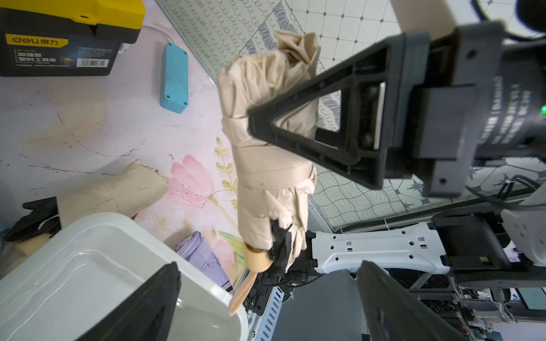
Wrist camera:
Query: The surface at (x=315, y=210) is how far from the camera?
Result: It's about 72.2 centimeters away.
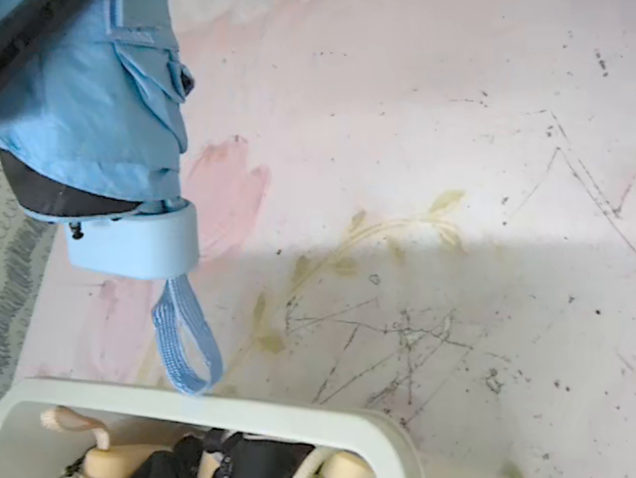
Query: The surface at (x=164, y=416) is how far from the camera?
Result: It's about 32.0 centimeters away.
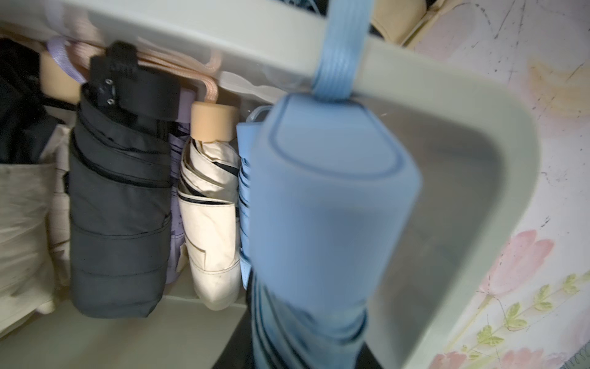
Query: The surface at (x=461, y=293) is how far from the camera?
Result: It's about 7.4 centimeters away.
